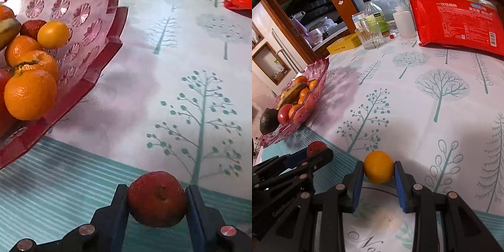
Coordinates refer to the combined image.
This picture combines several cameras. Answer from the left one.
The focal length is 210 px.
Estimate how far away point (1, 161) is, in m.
0.081
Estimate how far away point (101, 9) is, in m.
0.167
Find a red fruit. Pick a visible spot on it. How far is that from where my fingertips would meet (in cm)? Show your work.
Where the fingertips would meet: at (153, 193), depth ~ 13.1 cm
Red fruit: at (157, 199), depth ~ 10.5 cm
Ahead = object depth - fingertip depth = 10.5 - 13.1 = -2.6 cm
Right of the fingertips ~ 0.2 cm
Down from the fingertips ~ -0.3 cm
Distance = sqrt(ahead**2 + right**2 + down**2) = sqrt((-2.6)**2 + 0.2**2 + (-0.3)**2) = 2.6 cm
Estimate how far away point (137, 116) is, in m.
0.182
